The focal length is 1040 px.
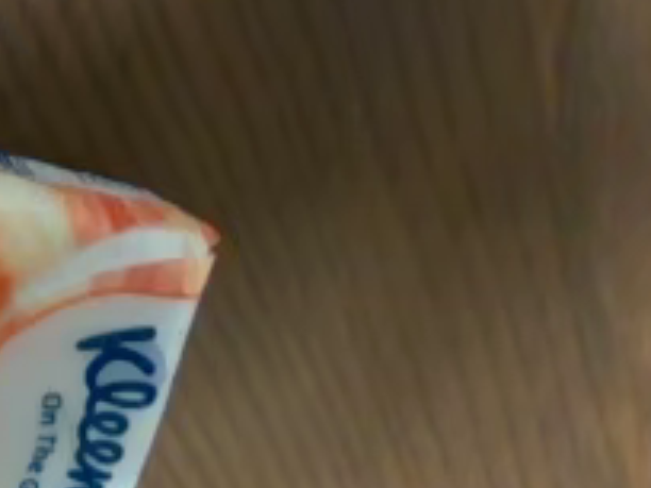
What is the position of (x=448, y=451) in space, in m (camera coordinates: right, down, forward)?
(0.019, 0.034, 0.175)

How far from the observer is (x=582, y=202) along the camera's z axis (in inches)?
6.61

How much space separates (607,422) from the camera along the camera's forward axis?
19.1cm

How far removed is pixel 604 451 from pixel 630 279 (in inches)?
1.34

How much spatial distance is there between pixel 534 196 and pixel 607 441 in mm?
55

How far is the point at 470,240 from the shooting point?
0.526 ft

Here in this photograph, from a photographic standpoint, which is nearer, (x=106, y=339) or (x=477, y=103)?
(x=106, y=339)

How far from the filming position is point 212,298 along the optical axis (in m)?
0.142

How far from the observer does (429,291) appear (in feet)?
0.525

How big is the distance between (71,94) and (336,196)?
41 millimetres

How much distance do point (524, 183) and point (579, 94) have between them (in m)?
0.015

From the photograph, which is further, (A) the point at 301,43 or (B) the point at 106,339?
(A) the point at 301,43

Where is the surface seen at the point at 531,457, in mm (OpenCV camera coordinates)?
(34, 37, 185)

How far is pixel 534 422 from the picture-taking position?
0.182m

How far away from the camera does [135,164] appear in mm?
129

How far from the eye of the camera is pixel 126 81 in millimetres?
125

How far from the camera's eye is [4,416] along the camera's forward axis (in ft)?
0.339

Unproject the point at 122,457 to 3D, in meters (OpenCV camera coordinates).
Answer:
(-0.022, 0.024, 0.112)

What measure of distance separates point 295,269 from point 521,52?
0.044 meters

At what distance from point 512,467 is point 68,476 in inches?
3.79
